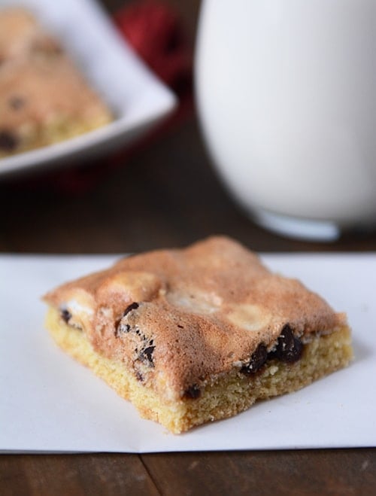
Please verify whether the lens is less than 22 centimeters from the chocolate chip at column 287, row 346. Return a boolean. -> False
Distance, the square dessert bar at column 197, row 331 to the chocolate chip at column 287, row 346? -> 2.3 centimeters.
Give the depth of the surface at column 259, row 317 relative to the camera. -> 32.0 centimeters.
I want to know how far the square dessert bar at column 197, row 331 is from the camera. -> 31.0 centimeters.
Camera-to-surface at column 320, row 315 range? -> 32.2 centimeters.
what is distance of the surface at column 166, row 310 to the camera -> 31.8 centimeters.
